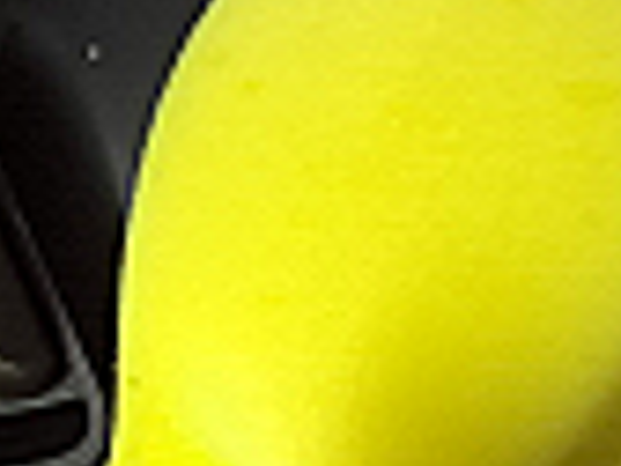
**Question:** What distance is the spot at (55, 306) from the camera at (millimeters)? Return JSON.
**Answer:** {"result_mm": 294}

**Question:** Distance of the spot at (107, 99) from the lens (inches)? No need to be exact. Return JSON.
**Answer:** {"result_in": 12}

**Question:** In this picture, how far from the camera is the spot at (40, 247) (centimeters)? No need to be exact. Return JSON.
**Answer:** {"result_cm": 29}

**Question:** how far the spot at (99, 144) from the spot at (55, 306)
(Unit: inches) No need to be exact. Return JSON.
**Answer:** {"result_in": 3}

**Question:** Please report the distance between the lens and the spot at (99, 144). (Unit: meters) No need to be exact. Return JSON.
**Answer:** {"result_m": 0.31}

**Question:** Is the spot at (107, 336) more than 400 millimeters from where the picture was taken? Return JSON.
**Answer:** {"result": false}

